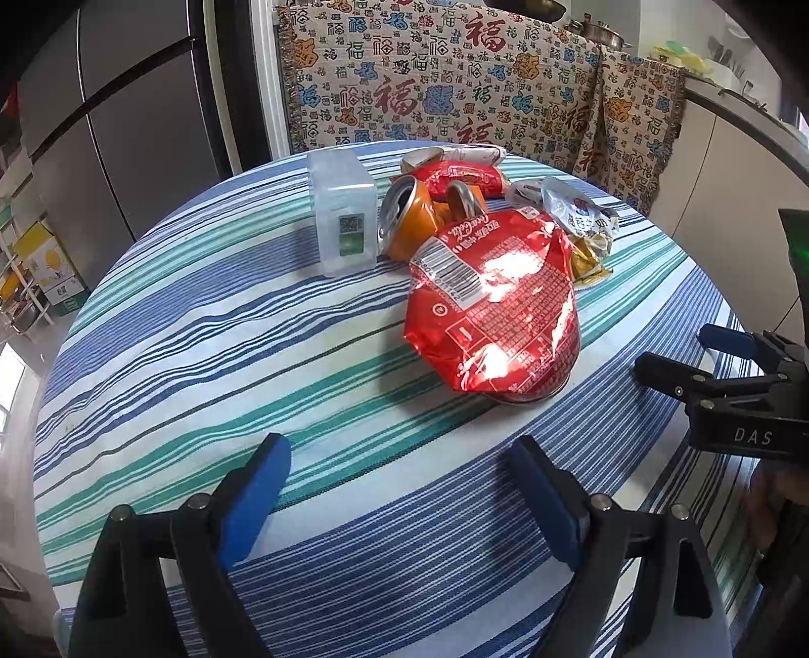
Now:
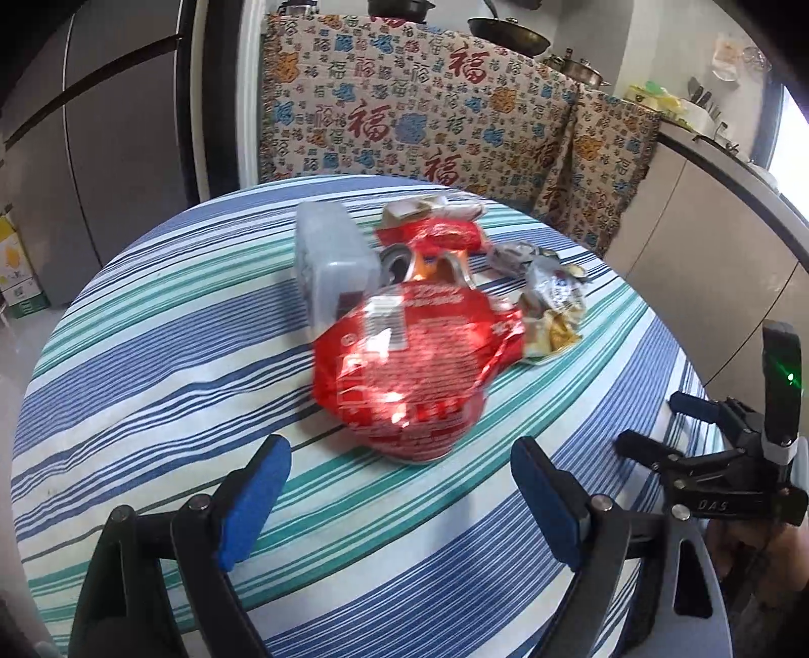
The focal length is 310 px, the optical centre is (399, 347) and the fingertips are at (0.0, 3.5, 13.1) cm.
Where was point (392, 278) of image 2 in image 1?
[398, 209]
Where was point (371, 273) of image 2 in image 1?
[370, 196]
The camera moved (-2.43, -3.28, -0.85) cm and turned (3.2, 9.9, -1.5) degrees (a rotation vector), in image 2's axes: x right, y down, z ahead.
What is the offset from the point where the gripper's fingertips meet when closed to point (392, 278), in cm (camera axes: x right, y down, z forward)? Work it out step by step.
Match in image 1: (398, 209)
Lens distortion: too large to triangulate
Depth by eye ~ 18.7 cm
Right of the camera = (x - centre x) * depth / focal length = (392 - 399) * 18.7 / 310 = -0.4 cm
Down from the camera = (y - centre y) * depth / focal length = (278 - 347) * 18.7 / 310 = -4.2 cm
From the fingertips = (right, down, depth) - fingertips = (-0.4, -4.2, 18.7) - (0.0, 3.5, 13.1) = (-0.4, -7.7, 5.6) cm
Between the fingers? no
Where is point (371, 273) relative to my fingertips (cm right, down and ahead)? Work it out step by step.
Match in image 1: (370, 196)
Lens distortion: too large to triangulate
Depth by eye ~ 15.5 cm
Right of the camera = (x - centre x) * depth / focal length = (371 - 399) * 15.5 / 310 = -1.4 cm
Down from the camera = (y - centre y) * depth / focal length = (273 - 347) * 15.5 / 310 = -3.7 cm
From the fingertips = (right, down, depth) - fingertips = (-1.4, -3.7, 15.5) - (0.0, 3.5, 13.1) = (-1.4, -7.2, 2.4) cm
Between the fingers? no
